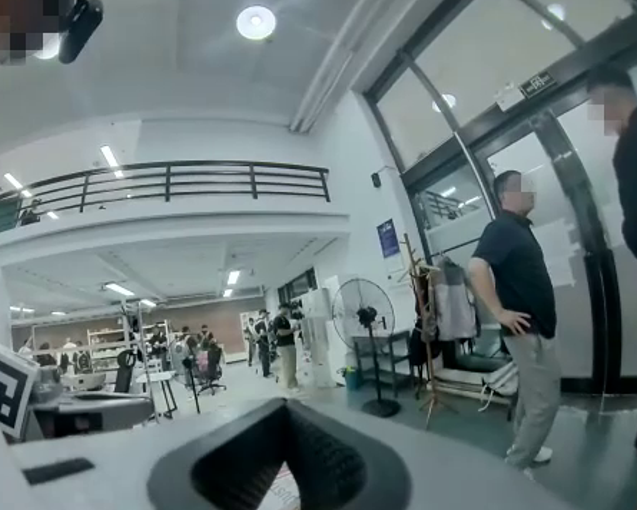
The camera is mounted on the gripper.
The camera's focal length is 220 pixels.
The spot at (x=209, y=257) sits 384.2 centimeters from the camera.
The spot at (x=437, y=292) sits 202.8 centimeters from the camera.
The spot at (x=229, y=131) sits 354.7 centimeters from the camera.
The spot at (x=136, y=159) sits 262.9 centimeters from the camera.
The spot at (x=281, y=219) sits 305.7 centimeters from the camera.
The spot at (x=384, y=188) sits 290.8 centimeters from the camera.
